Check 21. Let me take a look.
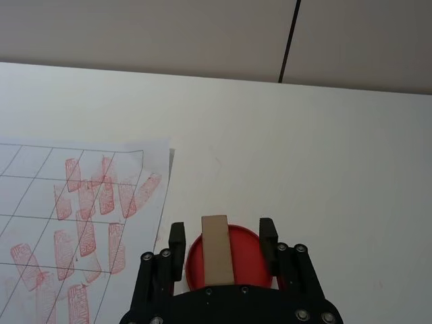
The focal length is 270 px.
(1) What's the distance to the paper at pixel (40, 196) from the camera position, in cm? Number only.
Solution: 24.4
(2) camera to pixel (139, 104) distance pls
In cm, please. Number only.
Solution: 30.9
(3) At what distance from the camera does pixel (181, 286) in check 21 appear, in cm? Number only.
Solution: 19.5
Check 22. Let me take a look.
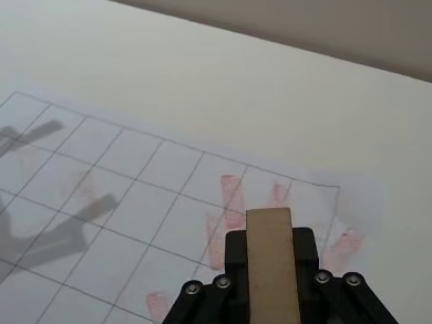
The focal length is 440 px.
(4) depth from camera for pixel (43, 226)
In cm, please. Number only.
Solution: 29.3
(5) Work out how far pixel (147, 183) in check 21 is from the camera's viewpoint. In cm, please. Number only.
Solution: 25.3
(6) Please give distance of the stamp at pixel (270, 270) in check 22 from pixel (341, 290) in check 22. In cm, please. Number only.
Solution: 2.6
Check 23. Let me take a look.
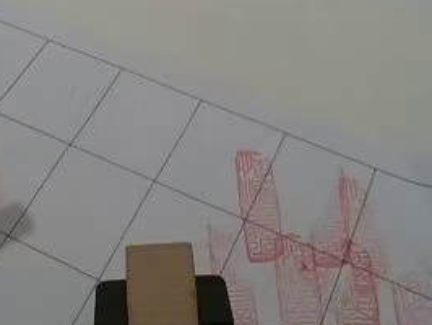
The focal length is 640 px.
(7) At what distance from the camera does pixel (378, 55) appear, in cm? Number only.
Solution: 22.4
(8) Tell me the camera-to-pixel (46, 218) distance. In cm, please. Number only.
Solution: 20.1
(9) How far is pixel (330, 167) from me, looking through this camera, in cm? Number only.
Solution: 21.2
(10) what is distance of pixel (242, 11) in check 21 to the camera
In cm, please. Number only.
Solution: 28.2
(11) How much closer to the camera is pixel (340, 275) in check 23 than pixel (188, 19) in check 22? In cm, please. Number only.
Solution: 20.9
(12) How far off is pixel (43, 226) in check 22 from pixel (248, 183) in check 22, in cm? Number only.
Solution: 13.4
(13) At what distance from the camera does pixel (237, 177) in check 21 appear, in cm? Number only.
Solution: 25.9
